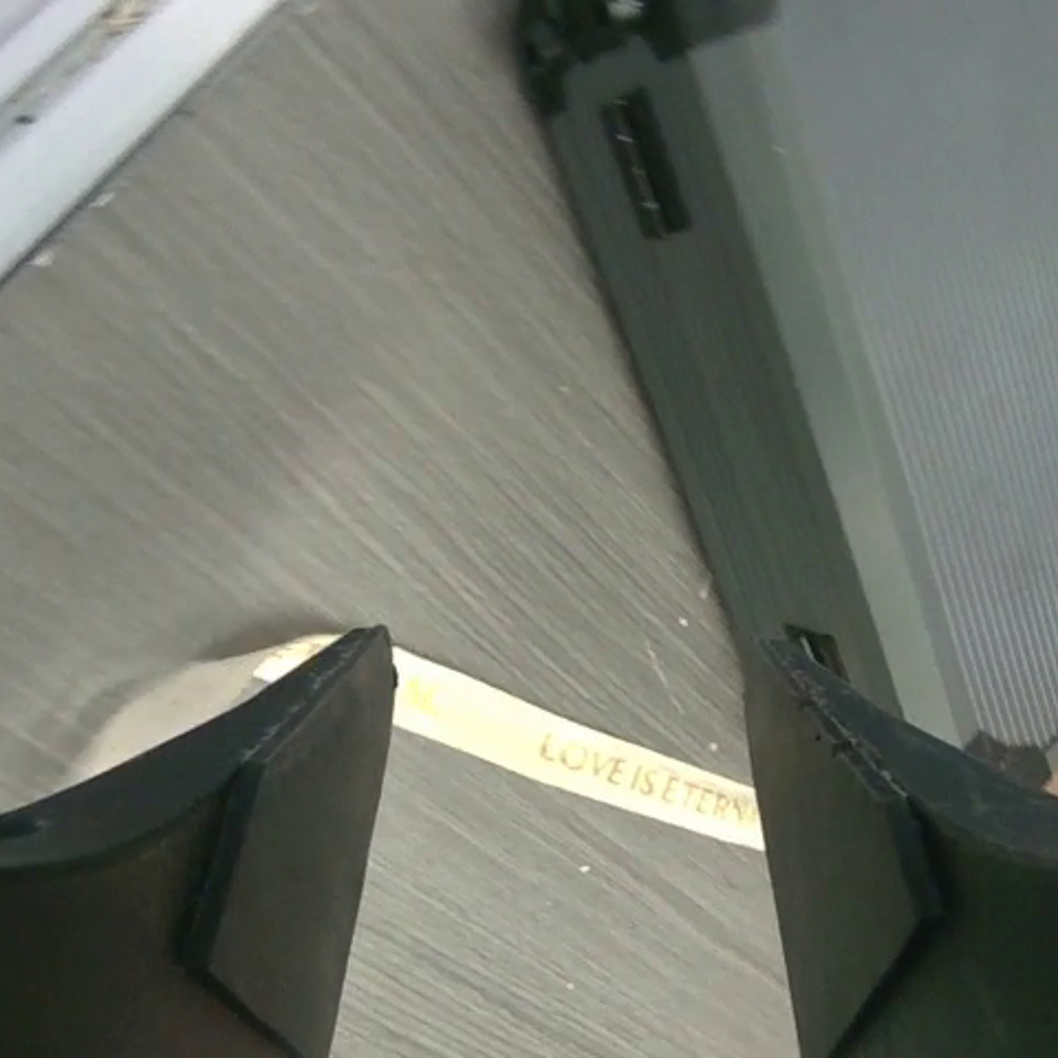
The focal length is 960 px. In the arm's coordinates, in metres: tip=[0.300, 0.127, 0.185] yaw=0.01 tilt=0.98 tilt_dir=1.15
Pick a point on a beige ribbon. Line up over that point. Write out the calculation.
Beige ribbon: pixel (455, 710)
Going straight down, the gripper lands at: (276, 582)
Error right in the image: about 0.062 m
Error up in the image: about -0.047 m
Image right, in the arm's axes = (cos(yaw), sin(yaw)) = (cos(0.01), sin(0.01)) = (1.000, 0.010)
Image up, in the arm's axes = (-sin(yaw), cos(yaw)) = (-0.010, 1.000)
Move = error right * image right + error up * image up = 0.062 * (1.000, 0.010) + (-0.047) * (-0.010, 1.000) = (0.062, -0.046) m
Goal = tip + move = (0.300, 0.127) + (0.062, -0.046) = (0.362, 0.081) m
Distance to move = sqrt(0.062^2 + (-0.046)^2) = 0.077 m
Lined up already (within 0.02 m)? 0.077 >= 0.02, so no
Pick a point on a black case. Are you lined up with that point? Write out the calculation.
Black case: pixel (865, 170)
Going straight down, the gripper lands at: (276, 582)
Error right in the image: about 0.143 m
Error up in the image: about 0.122 m
Image right, in the arm's axes = (cos(yaw), sin(yaw)) = (cos(0.01), sin(0.01)) = (1.000, 0.010)
Image up, in the arm's axes = (-sin(yaw), cos(yaw)) = (-0.010, 1.000)
Move = error right * image right + error up * image up = 0.143 * (1.000, 0.010) + 0.122 * (-0.010, 1.000) = (0.142, 0.123) m
Goal = tip + move = (0.300, 0.127) + (0.142, 0.123) = (0.442, 0.250) m
Distance to move = sqrt(0.142^2 + 0.123^2) = 0.188 m
Lined up (within 0.02 m)? 0.188 >= 0.02, so no
